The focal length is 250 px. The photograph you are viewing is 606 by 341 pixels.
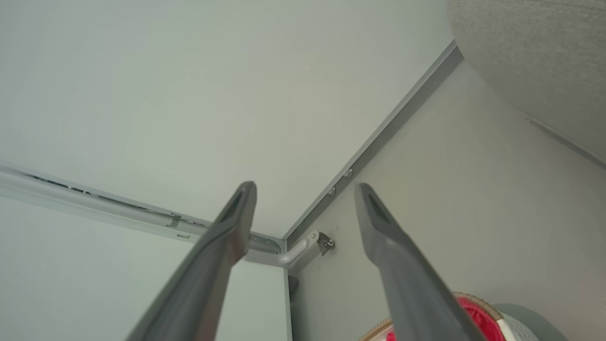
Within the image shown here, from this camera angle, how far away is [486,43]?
0.876 ft

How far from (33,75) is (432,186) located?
95.2 centimetres

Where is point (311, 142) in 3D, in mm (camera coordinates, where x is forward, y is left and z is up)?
(721, -24, 80)

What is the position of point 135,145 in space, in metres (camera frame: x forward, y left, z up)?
(0.653, 0.456, 0.068)

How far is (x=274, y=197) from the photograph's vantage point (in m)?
0.843

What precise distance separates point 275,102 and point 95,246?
1.955ft

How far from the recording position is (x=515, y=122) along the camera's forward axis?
0.477m

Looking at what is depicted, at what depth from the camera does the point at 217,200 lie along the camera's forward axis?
32.51 inches

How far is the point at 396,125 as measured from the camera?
771 millimetres

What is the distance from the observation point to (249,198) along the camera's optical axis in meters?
0.099

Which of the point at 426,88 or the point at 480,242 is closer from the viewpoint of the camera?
the point at 480,242

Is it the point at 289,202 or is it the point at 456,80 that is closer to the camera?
the point at 456,80

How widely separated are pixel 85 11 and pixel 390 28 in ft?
2.092

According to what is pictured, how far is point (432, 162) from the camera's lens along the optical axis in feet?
2.012

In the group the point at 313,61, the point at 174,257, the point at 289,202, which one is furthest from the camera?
the point at 289,202

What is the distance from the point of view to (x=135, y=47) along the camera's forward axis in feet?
1.674

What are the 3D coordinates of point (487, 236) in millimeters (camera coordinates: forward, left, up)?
(454, -339, -122)

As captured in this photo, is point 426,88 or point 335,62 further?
point 426,88

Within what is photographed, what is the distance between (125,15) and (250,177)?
494 mm

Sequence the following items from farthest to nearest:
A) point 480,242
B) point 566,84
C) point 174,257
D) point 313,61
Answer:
point 174,257
point 313,61
point 480,242
point 566,84

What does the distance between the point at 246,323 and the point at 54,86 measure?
2.519 ft

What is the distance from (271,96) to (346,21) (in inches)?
9.41

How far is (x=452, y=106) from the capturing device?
0.616 m
